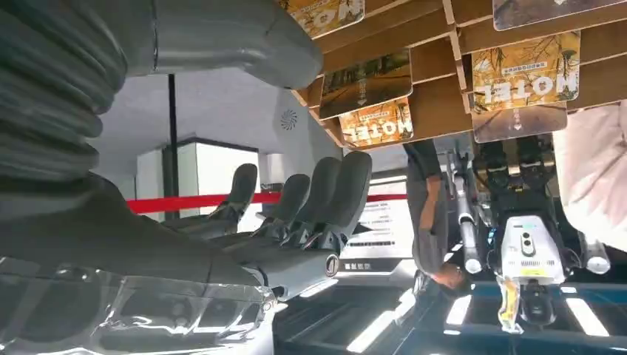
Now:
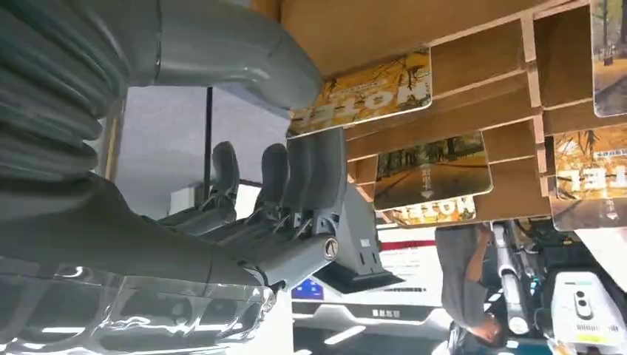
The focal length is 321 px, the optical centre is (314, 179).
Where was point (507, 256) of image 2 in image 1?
[466, 205]
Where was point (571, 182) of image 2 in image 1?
[484, 96]
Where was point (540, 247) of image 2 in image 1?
[495, 195]
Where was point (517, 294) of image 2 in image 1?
[473, 239]
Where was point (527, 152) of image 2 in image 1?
[450, 71]
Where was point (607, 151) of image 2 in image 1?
[511, 68]
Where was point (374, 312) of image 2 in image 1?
[346, 266]
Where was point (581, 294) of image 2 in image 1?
[526, 235]
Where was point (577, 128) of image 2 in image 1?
[487, 46]
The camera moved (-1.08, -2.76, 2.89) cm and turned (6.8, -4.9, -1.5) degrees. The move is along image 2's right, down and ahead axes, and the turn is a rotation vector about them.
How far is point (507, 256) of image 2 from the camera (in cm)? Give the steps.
Same point in image 1: (466, 205)
Lens distortion: small
With the camera's turn undone = (466, 205) rotated by (-6.8, 4.9, 1.5) degrees = (503, 251)
Shift in y = 251 - 256 = -5 px, too small to triangulate
Depth: about 178.9 cm
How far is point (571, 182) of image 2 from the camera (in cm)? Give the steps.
Same point in image 1: (484, 96)
Lens distortion: small
With the camera's turn undone = (484, 96) rotated by (-6.8, 4.9, 1.5) degrees = (518, 137)
Shift in x = 518 - 571 = -53 px
Pixels from centre = 518 - 314 = 204 px
Depth = (focal length * move right - pixels from centre * move ahead) / shift = (321 * (-1.08) - 204 * 2.89) / (-53) = (-346.68 - 589.56) / (-53) = -936.24 / (-53) = 17.7 cm
